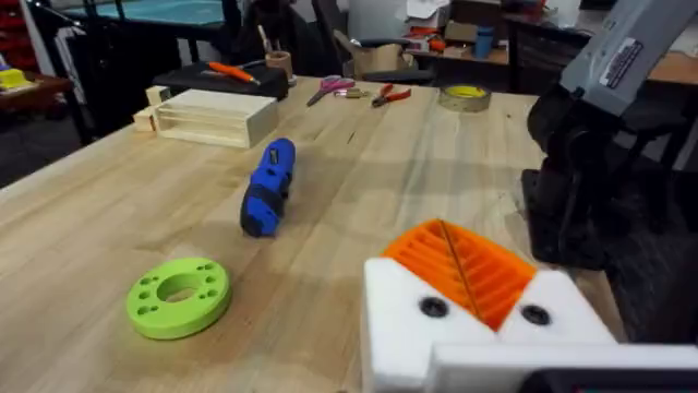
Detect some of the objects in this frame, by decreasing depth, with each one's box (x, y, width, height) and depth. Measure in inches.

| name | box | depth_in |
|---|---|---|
| blue cup | [473, 26, 21, 33] | 74.6 |
| pink scissors | [306, 75, 50, 32] | 36.7 |
| wooden cup | [265, 51, 28, 29] | 36.3 |
| red handled pliers | [372, 84, 39, 23] | 33.7 |
| black case | [153, 62, 136, 38] | 32.0 |
| orange marker | [208, 62, 53, 23] | 31.2 |
| tape roll | [438, 85, 53, 27] | 31.2 |
| wooden box | [154, 90, 124, 57] | 26.3 |
| blue cordless screwdriver | [240, 138, 56, 99] | 17.6 |
| green plastic ring | [127, 258, 104, 82] | 14.7 |

